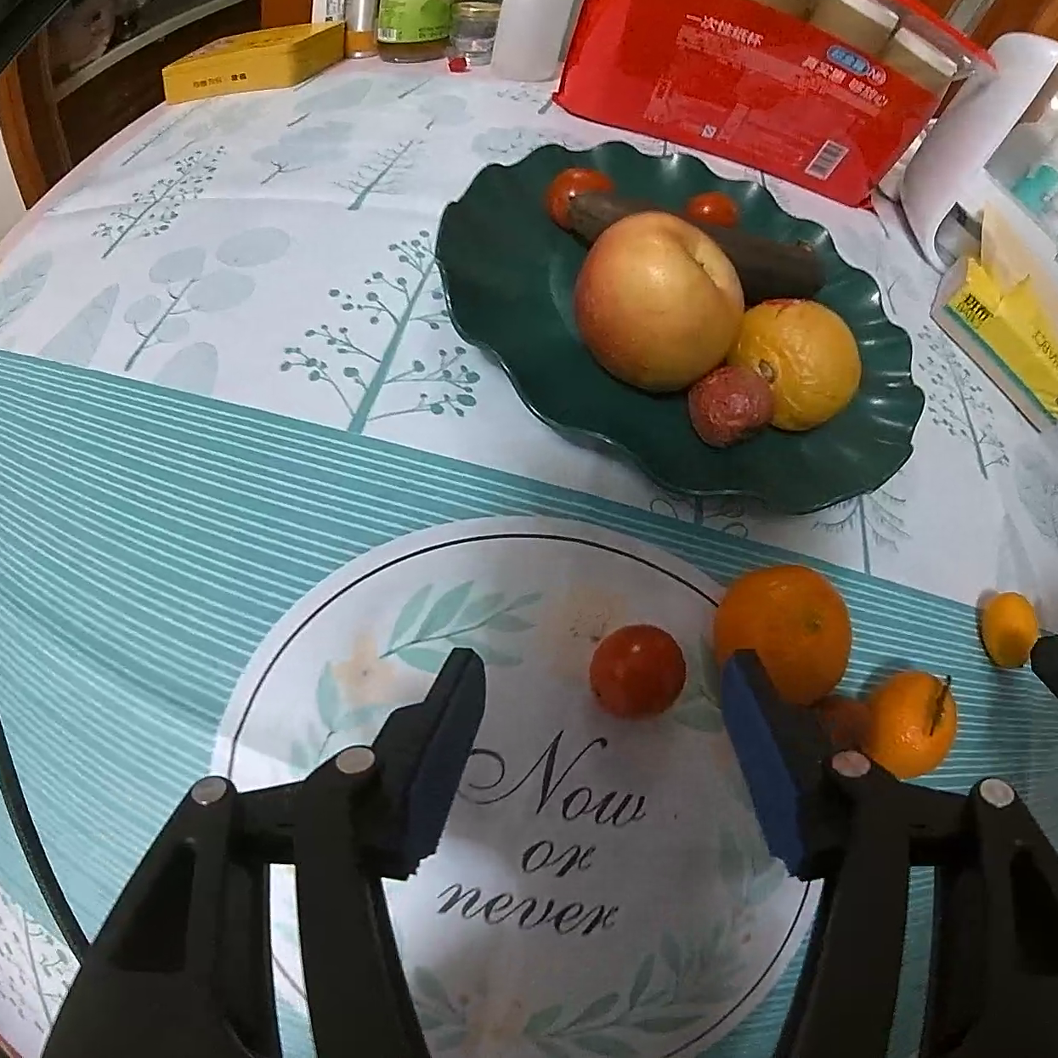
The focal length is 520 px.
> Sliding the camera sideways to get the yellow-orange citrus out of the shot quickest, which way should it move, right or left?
Left.
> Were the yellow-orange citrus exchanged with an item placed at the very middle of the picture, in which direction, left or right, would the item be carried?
Right.
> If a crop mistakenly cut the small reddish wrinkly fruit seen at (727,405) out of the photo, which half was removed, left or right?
Right.
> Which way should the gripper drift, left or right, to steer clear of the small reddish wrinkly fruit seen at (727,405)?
Left.
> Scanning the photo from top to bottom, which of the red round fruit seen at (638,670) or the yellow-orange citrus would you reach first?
The yellow-orange citrus.
